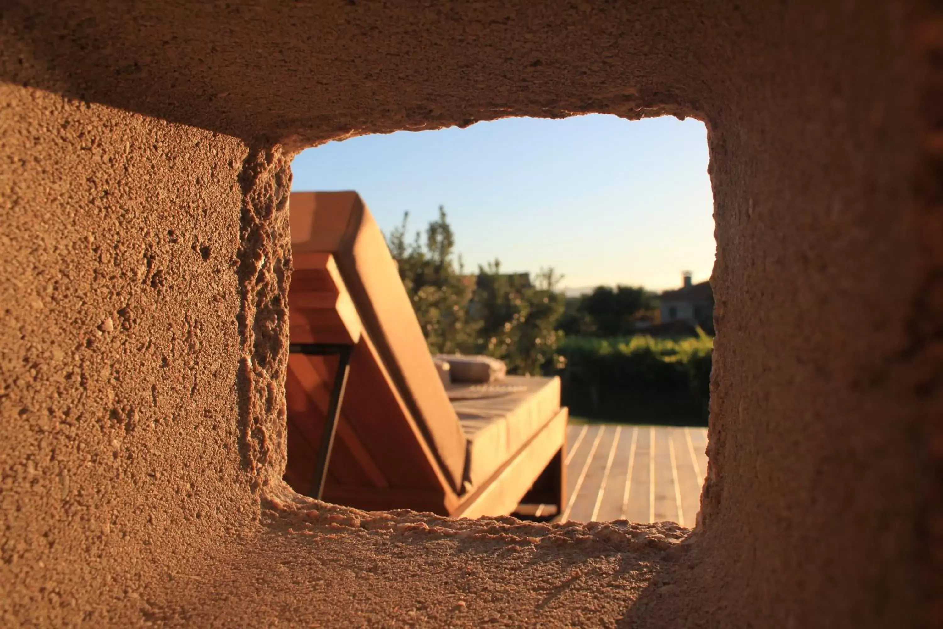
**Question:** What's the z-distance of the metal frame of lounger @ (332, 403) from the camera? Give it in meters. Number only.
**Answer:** 2.16

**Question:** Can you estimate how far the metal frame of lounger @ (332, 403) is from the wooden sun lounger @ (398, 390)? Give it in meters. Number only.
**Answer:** 0.21

